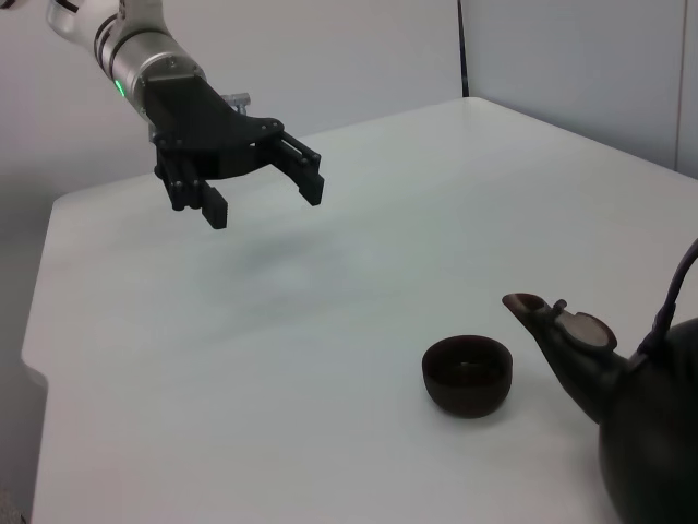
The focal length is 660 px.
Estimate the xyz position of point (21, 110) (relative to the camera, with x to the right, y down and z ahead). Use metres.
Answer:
(-0.392, -0.179, 0.781)

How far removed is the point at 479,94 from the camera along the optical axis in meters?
0.954

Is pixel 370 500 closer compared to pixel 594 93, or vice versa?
pixel 370 500

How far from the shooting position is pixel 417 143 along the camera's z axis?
2.713 feet

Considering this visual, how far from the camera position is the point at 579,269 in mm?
508

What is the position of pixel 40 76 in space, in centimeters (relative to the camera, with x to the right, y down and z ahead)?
(-36.6, -21.6, 77.3)

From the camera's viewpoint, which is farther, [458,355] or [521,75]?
[521,75]

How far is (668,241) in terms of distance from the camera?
527 millimetres

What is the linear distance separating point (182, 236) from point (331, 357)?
11.20 inches

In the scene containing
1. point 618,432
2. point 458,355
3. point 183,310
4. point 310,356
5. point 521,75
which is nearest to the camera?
point 618,432

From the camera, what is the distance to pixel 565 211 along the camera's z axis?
0.600 m

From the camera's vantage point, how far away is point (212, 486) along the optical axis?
36.1 cm

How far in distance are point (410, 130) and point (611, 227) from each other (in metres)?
0.376

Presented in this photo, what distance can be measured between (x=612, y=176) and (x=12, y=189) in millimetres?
690

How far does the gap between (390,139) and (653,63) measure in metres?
0.326

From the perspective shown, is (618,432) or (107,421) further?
(107,421)

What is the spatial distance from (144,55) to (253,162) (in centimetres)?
11.5

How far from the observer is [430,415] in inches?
15.22

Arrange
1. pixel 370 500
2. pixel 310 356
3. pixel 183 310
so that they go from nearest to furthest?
1. pixel 370 500
2. pixel 310 356
3. pixel 183 310

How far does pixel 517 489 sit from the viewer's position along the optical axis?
0.331 m

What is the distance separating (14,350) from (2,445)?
132 mm

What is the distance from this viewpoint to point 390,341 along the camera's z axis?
458mm

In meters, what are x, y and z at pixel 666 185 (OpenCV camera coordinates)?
(0.287, -0.073, 0.617)
